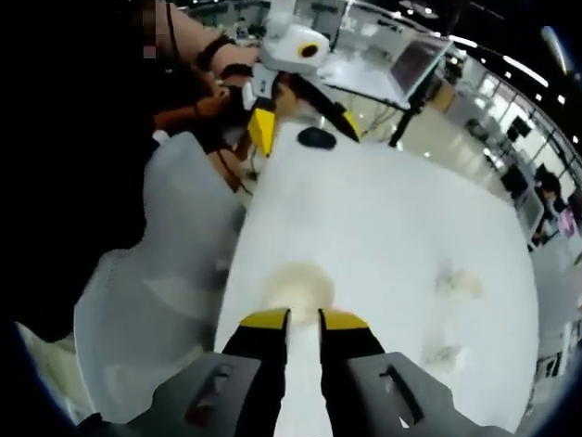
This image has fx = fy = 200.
Between pixel x=338, y=143 and pixel x=393, y=304, the greater distance from the camera belongs to pixel x=338, y=143.
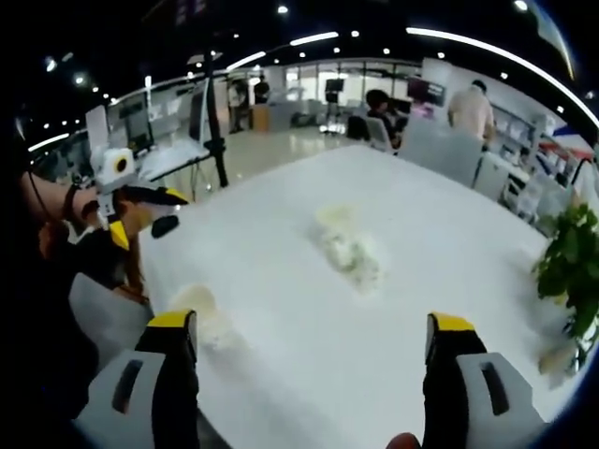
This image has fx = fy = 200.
Between pixel x=147, y=276 and pixel x=330, y=130, the greater distance from the camera belongs to pixel x=330, y=130.
